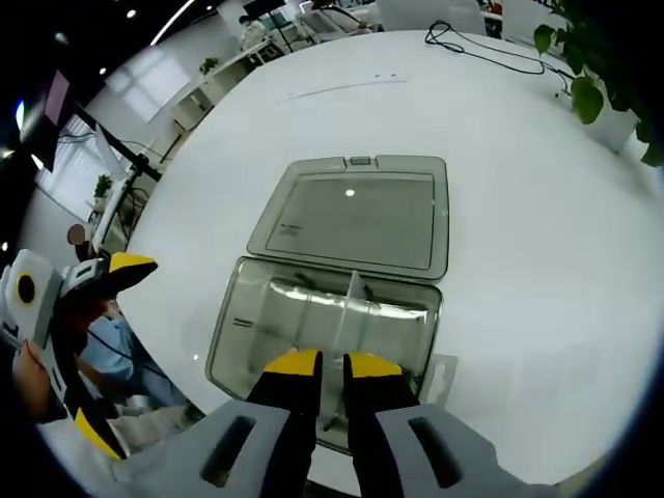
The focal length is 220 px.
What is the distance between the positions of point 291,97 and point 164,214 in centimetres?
39.4

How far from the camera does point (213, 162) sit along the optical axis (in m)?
0.39

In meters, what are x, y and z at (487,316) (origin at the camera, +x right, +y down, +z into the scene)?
(0.118, 0.048, 0.133)

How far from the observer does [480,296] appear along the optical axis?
0.14 m

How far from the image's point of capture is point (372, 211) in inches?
7.06

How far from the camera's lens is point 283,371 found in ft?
0.27

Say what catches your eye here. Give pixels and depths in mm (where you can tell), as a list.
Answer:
- open plastic box (223, 343): 160 mm
- clear divider (348, 312)

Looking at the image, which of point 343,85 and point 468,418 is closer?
point 468,418

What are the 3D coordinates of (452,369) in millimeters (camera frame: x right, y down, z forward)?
(67, 65, 98)

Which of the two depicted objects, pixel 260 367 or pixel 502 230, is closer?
pixel 502 230

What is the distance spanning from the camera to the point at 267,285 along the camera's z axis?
8.15 inches

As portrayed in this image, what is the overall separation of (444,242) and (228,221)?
264mm

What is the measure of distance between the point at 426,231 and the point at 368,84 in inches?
13.33

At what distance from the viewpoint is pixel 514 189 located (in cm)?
15.8

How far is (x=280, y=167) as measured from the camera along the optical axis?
0.28m

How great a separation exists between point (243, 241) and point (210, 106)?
4911mm

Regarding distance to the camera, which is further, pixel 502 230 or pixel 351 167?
pixel 351 167

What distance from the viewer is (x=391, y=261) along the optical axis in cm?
15.0
